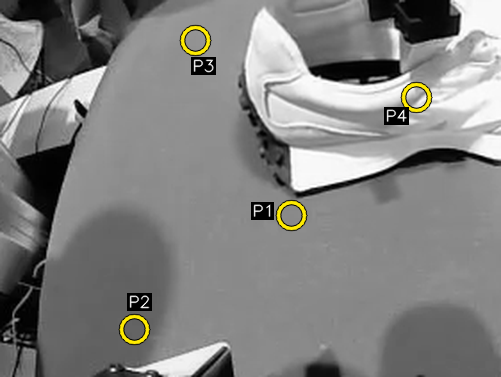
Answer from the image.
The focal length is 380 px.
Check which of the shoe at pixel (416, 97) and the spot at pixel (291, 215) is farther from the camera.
The spot at pixel (291, 215) is further away.

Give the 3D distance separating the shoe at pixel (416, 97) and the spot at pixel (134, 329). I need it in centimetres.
Close to 24.9 cm.

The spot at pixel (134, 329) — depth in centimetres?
Around 26.2 cm.

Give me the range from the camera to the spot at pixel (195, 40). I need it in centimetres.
Maybe 40.4 cm.

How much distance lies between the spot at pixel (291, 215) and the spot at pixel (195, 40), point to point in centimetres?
About 24.9 cm.

